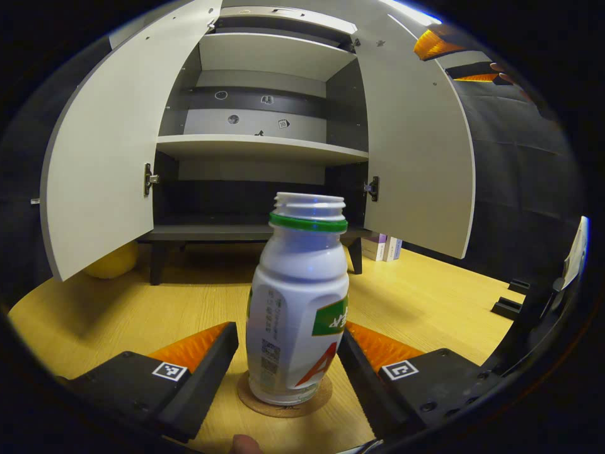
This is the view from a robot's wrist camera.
Locate the white bottle and estimate the distance from the camera (cm). It may not be in the frame, in which case answer unknown.
Answer:
column 301, row 302, 8.3cm
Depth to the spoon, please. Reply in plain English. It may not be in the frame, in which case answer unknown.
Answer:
unknown
